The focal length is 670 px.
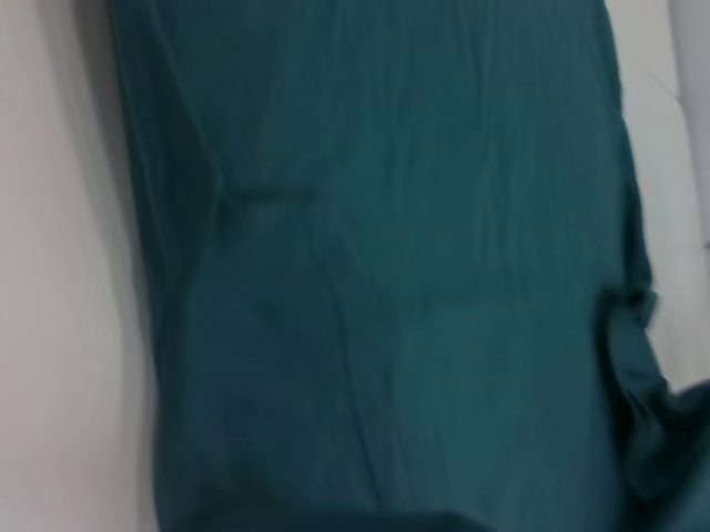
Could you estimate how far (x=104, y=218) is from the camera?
0.21 metres

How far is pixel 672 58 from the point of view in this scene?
82.6 cm

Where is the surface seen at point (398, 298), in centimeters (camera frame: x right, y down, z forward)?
(2.3, 1.3, 30.9)

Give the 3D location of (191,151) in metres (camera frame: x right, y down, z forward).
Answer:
(-0.053, -0.040, 0.229)

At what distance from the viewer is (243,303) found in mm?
242

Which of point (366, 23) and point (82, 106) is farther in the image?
point (366, 23)

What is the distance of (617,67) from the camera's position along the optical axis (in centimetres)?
59.5

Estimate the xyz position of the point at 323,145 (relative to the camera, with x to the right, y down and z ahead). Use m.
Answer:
(-0.010, -0.052, 0.282)

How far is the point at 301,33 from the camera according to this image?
0.917 ft

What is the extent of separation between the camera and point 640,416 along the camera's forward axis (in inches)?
20.12

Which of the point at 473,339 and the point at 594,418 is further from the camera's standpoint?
the point at 594,418

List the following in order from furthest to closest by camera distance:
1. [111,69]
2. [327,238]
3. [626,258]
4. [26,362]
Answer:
1. [626,258]
2. [327,238]
3. [111,69]
4. [26,362]

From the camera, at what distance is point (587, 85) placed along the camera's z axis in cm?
54.8

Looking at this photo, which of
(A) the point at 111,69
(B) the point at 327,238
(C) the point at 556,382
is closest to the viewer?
(A) the point at 111,69

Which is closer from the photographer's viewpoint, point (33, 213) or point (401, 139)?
point (33, 213)

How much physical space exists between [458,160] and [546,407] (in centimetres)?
16.1

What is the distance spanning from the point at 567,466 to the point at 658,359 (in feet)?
0.74

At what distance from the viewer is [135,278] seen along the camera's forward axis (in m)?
0.21

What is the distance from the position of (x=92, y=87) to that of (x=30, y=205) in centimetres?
4.5

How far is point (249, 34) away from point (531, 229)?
0.24 m

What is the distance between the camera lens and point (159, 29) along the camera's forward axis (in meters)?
0.22

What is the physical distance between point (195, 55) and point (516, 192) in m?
0.25

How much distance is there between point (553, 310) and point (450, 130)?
0.477 feet
